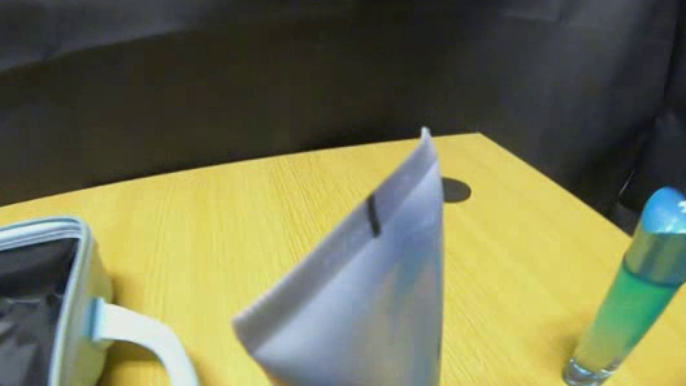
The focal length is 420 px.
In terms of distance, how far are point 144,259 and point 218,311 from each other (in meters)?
0.10

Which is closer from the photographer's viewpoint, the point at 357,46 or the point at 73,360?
the point at 73,360

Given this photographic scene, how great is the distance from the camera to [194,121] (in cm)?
43.0

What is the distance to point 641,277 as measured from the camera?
0.471 feet

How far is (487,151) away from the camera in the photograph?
1.589 feet

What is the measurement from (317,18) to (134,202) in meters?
0.29

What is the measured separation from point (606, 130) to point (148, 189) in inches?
27.01

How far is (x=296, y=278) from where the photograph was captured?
62 mm

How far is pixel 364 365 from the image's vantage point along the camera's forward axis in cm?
7.1

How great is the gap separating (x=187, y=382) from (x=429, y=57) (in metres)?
0.45

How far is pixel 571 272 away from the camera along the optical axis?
0.938 ft

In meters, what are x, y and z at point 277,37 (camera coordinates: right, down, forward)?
(-0.073, -0.188, 0.407)

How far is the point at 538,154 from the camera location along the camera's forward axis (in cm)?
58.5

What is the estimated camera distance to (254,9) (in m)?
0.38

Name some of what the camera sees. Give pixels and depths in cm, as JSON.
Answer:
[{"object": "pale grey-blue tube", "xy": [357, 325], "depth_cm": 6.7}]

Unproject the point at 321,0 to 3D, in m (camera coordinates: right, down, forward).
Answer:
(-0.028, -0.233, 0.397)

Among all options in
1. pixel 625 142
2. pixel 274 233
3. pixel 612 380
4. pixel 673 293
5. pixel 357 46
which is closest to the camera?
pixel 673 293

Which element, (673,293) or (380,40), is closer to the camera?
(673,293)
